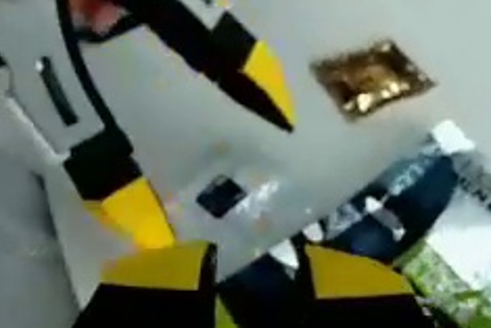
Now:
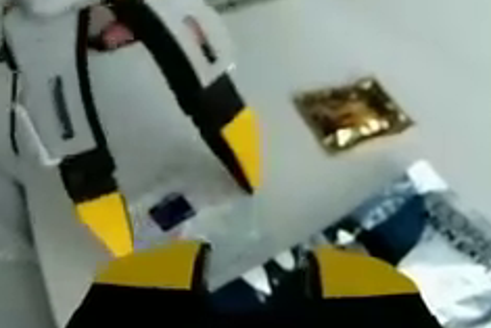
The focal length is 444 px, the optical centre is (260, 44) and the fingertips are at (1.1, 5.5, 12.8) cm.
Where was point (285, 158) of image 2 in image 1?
[307, 126]
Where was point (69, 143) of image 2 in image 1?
[74, 129]
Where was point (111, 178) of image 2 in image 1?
[131, 160]
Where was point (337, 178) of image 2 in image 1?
[361, 144]
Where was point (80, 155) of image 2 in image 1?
[89, 141]
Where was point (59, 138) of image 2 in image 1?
[61, 126]
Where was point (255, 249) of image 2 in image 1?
[285, 220]
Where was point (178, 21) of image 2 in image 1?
out of view
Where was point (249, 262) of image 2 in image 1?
[278, 235]
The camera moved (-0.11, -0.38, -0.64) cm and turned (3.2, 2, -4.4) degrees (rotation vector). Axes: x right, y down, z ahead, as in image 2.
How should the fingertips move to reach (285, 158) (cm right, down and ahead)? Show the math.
In image 1: (307, 126)
Lens distortion: small
Without the rotation = (307, 126) rotated by (-3.2, -2, 4.4) degrees = (284, 154)
Shift in y = 154 - 158 = -4 px, too small to triangulate
Depth ≈ 26.1 cm
Right of the camera ≈ 1.5 cm
Down from the camera ≈ 6.9 cm
From the fingertips = (right, down, depth) - fingertips = (1.5, 6.9, 26.1) - (1.1, 5.5, 12.8) = (0.4, 1.4, 13.3) cm
Between the fingers? no
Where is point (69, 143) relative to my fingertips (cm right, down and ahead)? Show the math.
In image 1: (74, 129)
Lens distortion: too large to triangulate
Depth ≈ 17.2 cm
Right of the camera ≈ -8.0 cm
Down from the camera ≈ 4.2 cm
From the fingertips = (right, down, depth) - fingertips = (-8.0, 4.2, 17.2) - (1.1, 5.5, 12.8) = (-9.1, -1.3, 4.4) cm
Between the fingers? no
